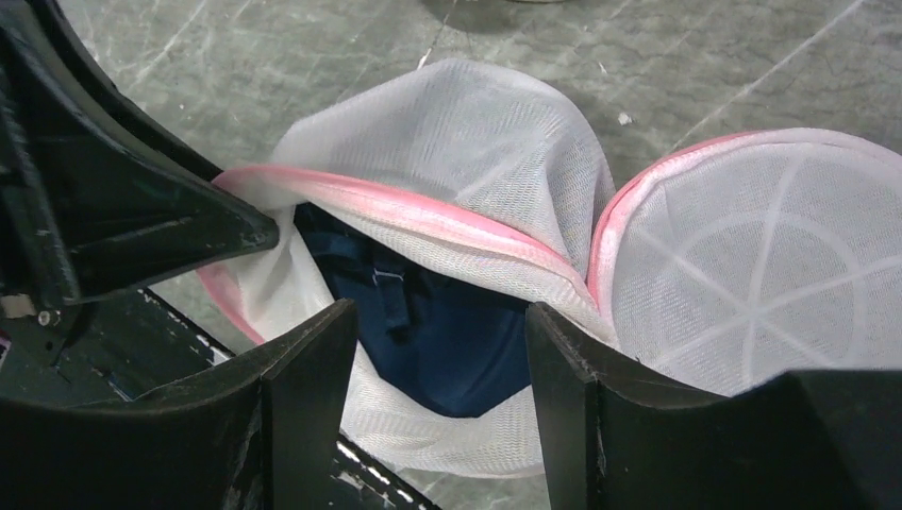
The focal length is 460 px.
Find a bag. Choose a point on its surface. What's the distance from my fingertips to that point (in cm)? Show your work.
Where the fingertips would meet: at (441, 311), depth: about 14.9 cm
Bag: at (458, 175), depth: about 20.0 cm
Forward = object depth - fingertip depth = 20.0 - 14.9 = 5.1 cm
Right of the fingertips: about 0.5 cm
Down from the fingertips: about -5.2 cm
Straight-line distance = sqrt(forward^2 + right^2 + down^2) = sqrt(5.1^2 + 0.5^2 + (-5.2)^2) = 7.3 cm
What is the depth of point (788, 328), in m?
0.21
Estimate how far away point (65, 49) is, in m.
0.16
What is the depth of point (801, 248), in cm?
20.7
